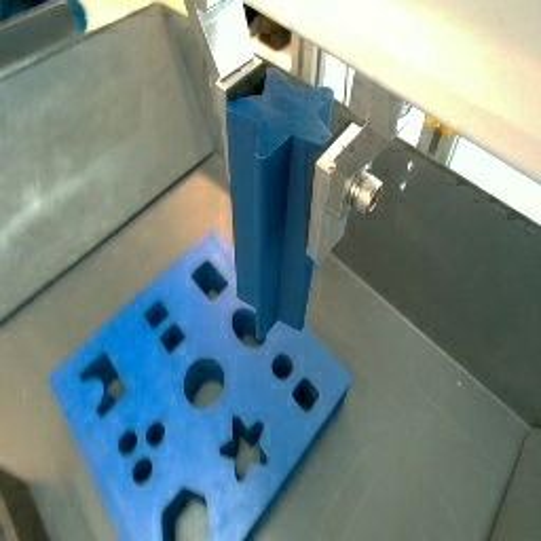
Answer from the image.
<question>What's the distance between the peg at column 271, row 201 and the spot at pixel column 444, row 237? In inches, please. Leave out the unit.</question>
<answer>11.5</answer>
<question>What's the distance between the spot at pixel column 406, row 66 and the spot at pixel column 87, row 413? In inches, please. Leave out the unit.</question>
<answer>14.3</answer>
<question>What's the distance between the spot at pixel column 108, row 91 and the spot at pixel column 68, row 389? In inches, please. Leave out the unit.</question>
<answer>13.6</answer>
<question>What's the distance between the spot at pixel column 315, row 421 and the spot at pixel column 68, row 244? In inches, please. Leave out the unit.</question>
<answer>15.7</answer>
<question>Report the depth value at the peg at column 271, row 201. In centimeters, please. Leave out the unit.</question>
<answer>12.3</answer>
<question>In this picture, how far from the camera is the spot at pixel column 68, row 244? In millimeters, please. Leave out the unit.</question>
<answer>482</answer>
